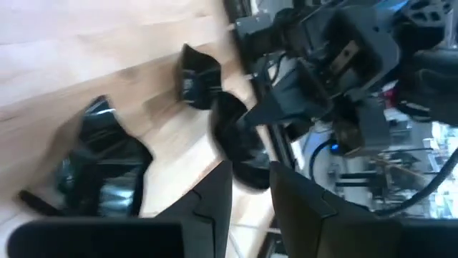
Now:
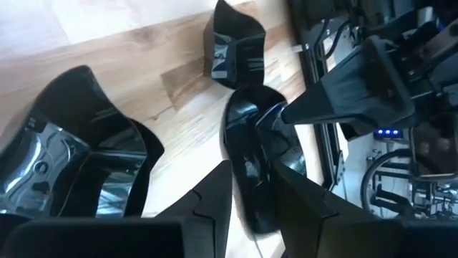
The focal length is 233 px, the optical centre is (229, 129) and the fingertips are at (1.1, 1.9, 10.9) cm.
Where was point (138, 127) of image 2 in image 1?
[135, 141]
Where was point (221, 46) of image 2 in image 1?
[188, 79]
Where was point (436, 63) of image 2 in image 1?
[340, 75]
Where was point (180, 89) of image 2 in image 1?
[159, 113]
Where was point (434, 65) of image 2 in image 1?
[339, 76]
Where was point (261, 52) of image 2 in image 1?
[219, 81]
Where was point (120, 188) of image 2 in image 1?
[124, 188]
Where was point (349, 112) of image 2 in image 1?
[294, 112]
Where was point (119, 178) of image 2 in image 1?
[123, 181]
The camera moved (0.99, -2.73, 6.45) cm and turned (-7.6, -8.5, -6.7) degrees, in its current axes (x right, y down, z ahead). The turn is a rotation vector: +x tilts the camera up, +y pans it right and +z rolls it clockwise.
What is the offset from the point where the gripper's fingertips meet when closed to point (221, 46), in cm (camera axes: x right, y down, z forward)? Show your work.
In image 1: (188, 79)
Lens distortion: small
Corrected for the turn = (188, 79) rotated by (7.6, 8.5, 6.7) degrees = (230, 44)
Shift in x = 230 - 221 = 9 px, too small to triangulate
Depth by eye: about 24.5 cm
Right of the camera = (x - centre x) * depth / focal length = (221 - 229) * 24.5 / 233 = -0.8 cm
Down from the camera = (y - centre y) * depth / focal length = (46 - 129) * 24.5 / 233 = -8.7 cm
From the fingertips = (right, down, depth) - fingertips = (-0.8, -8.7, 24.5) - (1.1, 1.9, 10.9) = (-1.9, -10.6, 13.6) cm
Between the fingers? no
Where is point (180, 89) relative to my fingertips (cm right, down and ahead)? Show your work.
In image 1: (159, 113)
Lens distortion: small
Corrected for the turn = (159, 113) rotated by (7.6, 8.5, 6.7) degrees = (198, 76)
Shift in x = 198 - 180 = 18 px
Pixels from centre = 198 - 229 = -31 px
Depth = (focal length * move right - pixels from centre * move ahead) / shift = (233 * 0.99 - (-31) * 6.45) / 18 = (230.67 - (-199.95)) / 18 = 430.62 / 18 = 23.9 cm
Right of the camera = (x - centre x) * depth / focal length = (180 - 229) * 23.9 / 233 = -5.0 cm
Down from the camera = (y - centre y) * depth / focal length = (89 - 129) * 23.9 / 233 = -4.1 cm
From the fingertips = (right, down, depth) - fingertips = (-5.0, -4.1, 23.9) - (1.1, 1.9, 10.9) = (-6.1, -6.0, 13.0) cm
Between the fingers? no
